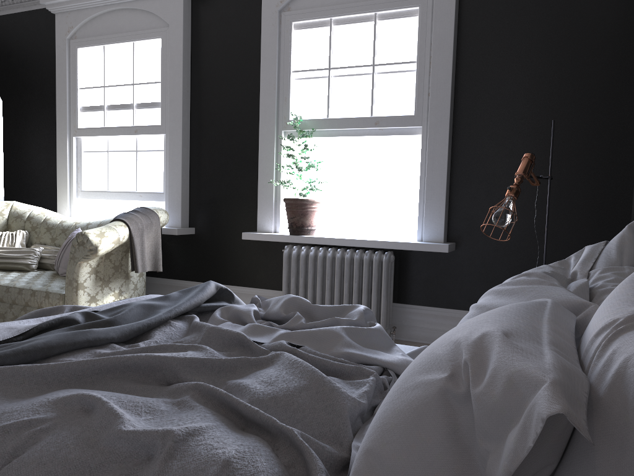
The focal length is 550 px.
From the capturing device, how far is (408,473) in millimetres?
1013

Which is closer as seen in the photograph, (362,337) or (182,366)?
(182,366)

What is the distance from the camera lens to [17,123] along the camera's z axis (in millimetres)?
6960

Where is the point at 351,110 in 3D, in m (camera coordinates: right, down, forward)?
(0.32, -1.26, 5.00)

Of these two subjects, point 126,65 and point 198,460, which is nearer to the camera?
point 198,460

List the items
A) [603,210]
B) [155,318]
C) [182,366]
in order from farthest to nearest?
[603,210]
[155,318]
[182,366]

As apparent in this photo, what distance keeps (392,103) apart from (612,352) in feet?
13.7

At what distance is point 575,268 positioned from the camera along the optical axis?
6.38ft

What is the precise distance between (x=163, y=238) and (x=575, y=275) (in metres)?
4.94

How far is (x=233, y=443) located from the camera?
1206 millimetres

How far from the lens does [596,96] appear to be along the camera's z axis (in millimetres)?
4252

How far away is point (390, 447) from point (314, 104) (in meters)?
4.44

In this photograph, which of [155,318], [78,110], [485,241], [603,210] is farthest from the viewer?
[78,110]

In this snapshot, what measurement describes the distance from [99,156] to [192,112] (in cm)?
137

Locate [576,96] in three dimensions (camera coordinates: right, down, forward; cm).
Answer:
(204, -119, 431)

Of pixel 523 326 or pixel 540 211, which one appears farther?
pixel 540 211

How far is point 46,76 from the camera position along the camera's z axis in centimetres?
669

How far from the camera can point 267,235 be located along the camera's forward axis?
5211 mm

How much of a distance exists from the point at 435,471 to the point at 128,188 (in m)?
5.85

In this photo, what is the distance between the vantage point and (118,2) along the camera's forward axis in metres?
5.95

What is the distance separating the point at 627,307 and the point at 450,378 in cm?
39

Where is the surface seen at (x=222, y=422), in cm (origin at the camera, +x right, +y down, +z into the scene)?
(-23, 42, 135)

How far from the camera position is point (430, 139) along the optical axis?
4.67m
